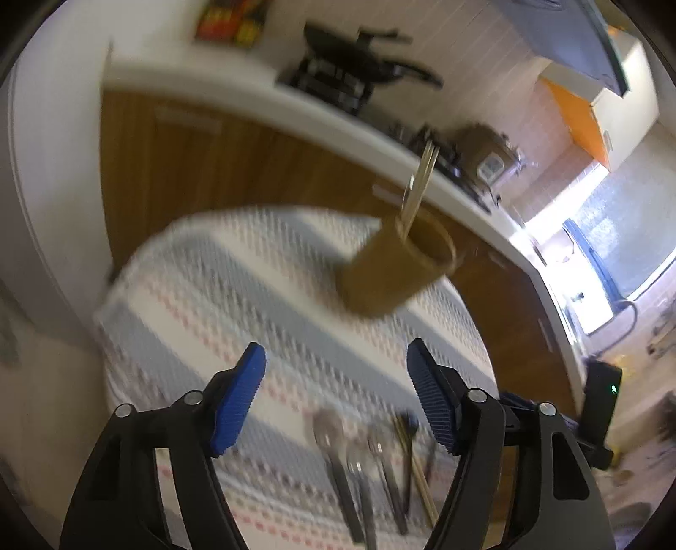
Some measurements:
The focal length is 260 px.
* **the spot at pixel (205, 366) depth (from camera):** 0.201 m
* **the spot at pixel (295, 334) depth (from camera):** 0.269 m
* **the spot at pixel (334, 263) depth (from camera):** 0.355 m
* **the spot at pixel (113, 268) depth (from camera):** 0.643 m
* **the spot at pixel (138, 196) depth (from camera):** 0.465 m
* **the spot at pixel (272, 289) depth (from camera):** 0.282 m
